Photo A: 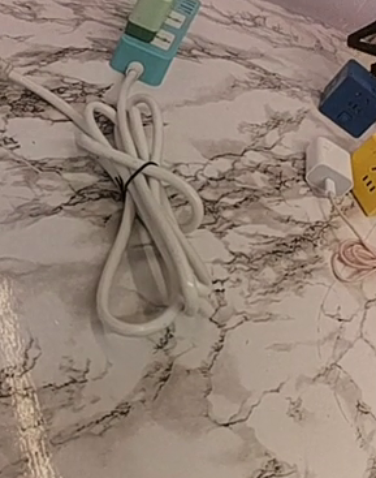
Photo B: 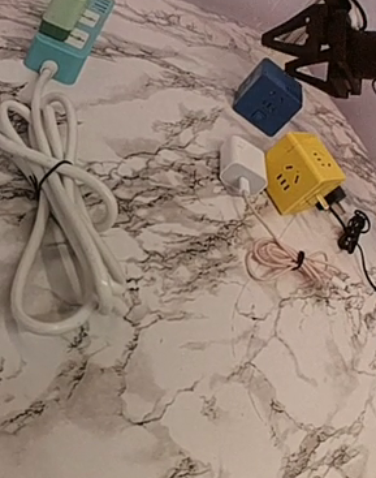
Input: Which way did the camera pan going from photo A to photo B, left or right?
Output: right
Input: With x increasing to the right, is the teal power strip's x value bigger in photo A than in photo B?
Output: yes
